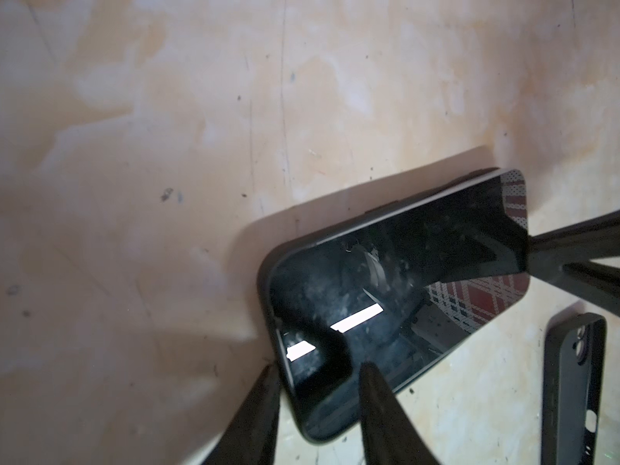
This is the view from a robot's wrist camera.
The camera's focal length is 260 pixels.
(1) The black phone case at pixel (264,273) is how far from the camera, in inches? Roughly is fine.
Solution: about 4 inches
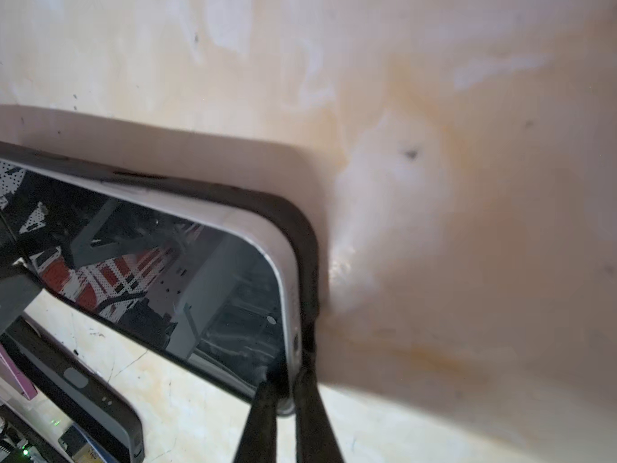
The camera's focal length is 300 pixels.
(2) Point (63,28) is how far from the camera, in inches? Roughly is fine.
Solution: about 3 inches
